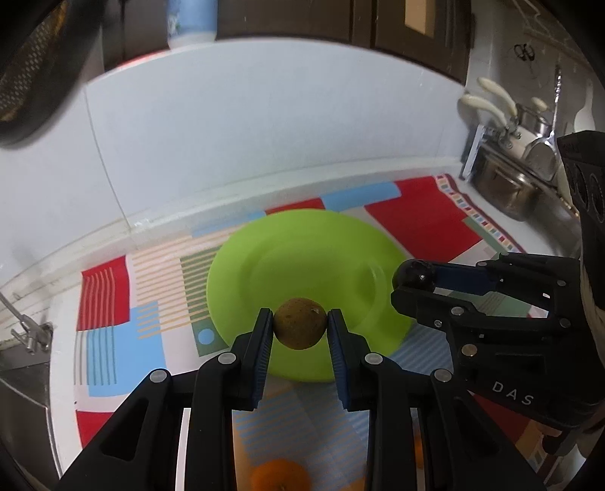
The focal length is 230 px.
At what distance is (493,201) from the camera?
399 millimetres

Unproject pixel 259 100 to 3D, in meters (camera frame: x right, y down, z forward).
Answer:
(-0.046, -0.180, 0.222)

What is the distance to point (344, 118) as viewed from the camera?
0.925 ft

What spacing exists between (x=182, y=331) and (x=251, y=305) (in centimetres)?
7.7

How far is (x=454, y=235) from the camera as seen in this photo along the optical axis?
0.314m

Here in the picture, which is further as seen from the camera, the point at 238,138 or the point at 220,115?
the point at 238,138

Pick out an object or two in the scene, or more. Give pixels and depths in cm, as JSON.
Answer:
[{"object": "white tiled wall", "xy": [264, 125], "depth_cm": 24.7}, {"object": "brown round fruit", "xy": [300, 322], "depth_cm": 10.4}]

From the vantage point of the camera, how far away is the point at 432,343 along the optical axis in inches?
7.70

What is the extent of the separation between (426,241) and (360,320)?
176 millimetres

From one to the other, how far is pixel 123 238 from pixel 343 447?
0.333 meters

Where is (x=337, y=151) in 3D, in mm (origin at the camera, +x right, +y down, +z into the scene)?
(57, -156, 319)

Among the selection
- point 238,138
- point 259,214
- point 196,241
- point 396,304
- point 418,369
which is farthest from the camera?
point 259,214

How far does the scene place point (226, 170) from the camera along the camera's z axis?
0.878 ft

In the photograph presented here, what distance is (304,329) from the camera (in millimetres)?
103

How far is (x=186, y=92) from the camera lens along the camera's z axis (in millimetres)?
178

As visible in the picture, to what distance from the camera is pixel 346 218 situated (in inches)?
11.74

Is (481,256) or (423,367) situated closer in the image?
(423,367)

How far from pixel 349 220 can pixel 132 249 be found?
11.60 inches
